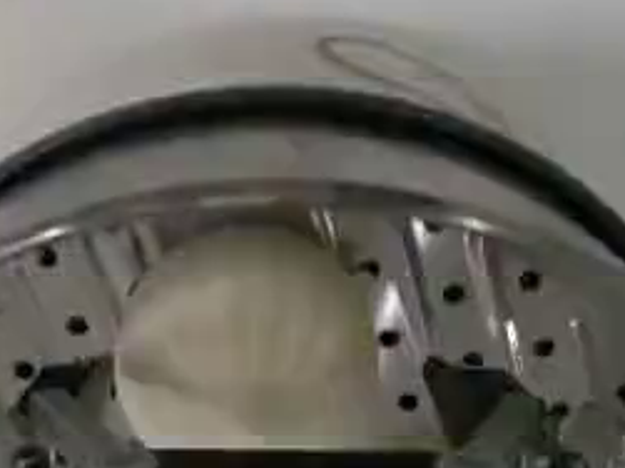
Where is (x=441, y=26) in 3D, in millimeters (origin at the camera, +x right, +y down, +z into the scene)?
(58, -96, 382)

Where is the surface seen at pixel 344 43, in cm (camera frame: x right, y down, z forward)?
(1.4, -8.8, 37.9)

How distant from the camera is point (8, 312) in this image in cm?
24.8

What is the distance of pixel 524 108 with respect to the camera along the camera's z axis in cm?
40.2

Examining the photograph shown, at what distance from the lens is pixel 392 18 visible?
0.378m

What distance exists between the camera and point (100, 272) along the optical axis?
245 millimetres

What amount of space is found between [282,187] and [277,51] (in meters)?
0.220

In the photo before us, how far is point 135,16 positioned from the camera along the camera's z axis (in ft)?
1.190

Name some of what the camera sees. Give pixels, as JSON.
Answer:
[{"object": "baozi", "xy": [250, 324]}]

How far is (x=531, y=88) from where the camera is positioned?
399 mm

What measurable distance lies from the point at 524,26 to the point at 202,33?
5.82 inches

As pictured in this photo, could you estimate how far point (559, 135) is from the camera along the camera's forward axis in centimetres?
41.0

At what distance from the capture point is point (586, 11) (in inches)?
15.21
